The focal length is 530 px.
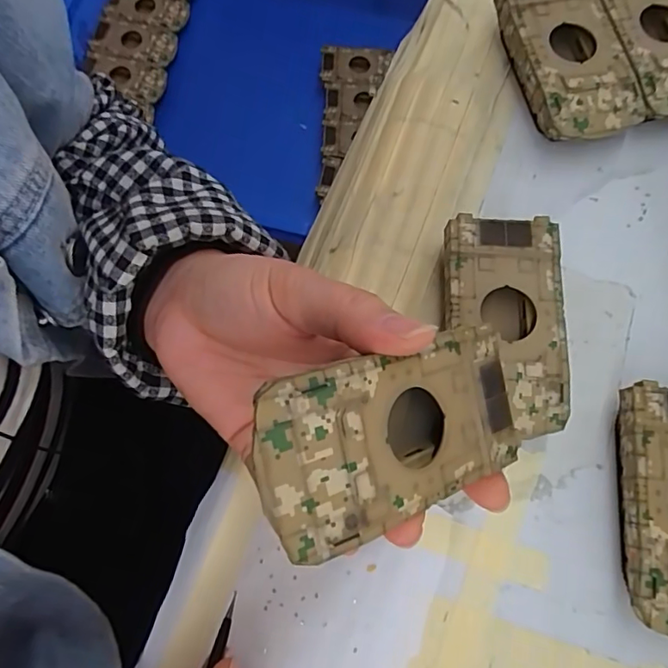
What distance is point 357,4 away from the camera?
2.174 feet

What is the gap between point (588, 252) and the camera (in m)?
0.27

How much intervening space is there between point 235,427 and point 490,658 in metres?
0.14

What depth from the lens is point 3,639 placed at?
28.6cm

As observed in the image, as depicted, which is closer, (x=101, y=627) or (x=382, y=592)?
(x=382, y=592)

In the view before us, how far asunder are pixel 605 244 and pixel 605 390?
0.244 feet

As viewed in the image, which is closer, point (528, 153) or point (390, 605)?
point (390, 605)

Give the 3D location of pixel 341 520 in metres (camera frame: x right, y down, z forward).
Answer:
(0.002, 0.051, 0.143)

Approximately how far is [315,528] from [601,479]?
0.16 meters

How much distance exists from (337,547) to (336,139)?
1.729ft

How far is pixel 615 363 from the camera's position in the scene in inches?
9.82

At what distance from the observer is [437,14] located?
0.30 m

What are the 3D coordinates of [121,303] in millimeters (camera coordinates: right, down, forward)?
(-87, -13, 216)

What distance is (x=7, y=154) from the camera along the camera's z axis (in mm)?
194

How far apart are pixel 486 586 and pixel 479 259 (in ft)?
0.46

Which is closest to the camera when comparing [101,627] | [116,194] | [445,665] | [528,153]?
[445,665]

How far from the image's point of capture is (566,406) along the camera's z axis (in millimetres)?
221

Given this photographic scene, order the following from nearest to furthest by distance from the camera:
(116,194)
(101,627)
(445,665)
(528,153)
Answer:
(445,665) → (116,194) → (528,153) → (101,627)

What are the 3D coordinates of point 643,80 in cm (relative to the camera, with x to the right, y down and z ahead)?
(15.6, -12.8, 26.5)

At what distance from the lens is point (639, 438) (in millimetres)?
216

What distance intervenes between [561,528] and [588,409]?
5.4 centimetres

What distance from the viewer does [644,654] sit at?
215mm

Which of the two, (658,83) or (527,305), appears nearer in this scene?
(527,305)
